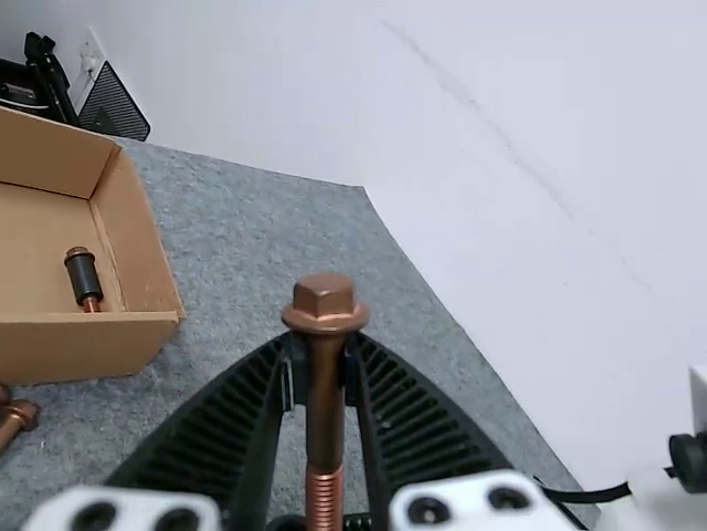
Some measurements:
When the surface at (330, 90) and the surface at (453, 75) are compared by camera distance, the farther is the surface at (330, 90).
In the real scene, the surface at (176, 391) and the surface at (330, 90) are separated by 21.2 in, point to point.
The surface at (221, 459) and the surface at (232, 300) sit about 17.1 in from each other.
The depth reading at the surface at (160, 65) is 41.2 in.
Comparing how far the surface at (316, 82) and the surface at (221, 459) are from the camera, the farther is the surface at (316, 82).
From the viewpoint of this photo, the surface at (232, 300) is 20.1 in away.
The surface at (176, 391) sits 15.2 in from the camera.
